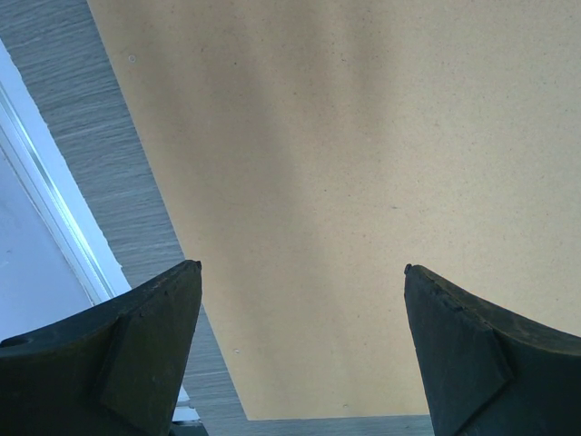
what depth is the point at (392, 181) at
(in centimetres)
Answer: 24.2 centimeters.
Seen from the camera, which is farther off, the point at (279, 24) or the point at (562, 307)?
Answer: The point at (562, 307).
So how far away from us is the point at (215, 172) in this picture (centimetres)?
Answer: 25.7 centimeters.
